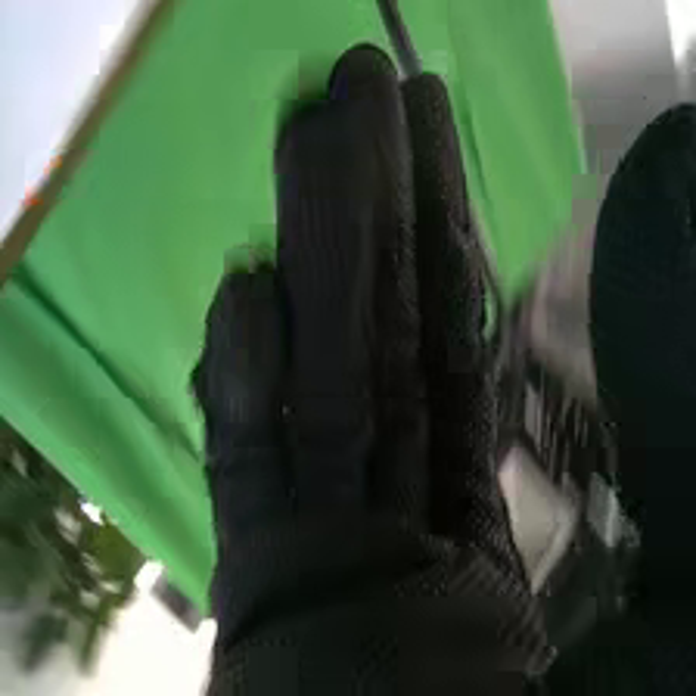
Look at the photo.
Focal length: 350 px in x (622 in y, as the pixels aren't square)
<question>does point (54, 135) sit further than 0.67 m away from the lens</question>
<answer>no</answer>
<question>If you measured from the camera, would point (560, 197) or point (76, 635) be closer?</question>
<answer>point (560, 197)</answer>
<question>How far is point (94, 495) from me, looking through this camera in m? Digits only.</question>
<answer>1.22</answer>
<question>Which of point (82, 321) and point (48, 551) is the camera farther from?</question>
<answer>point (48, 551)</answer>
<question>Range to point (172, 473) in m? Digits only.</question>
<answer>1.30</answer>
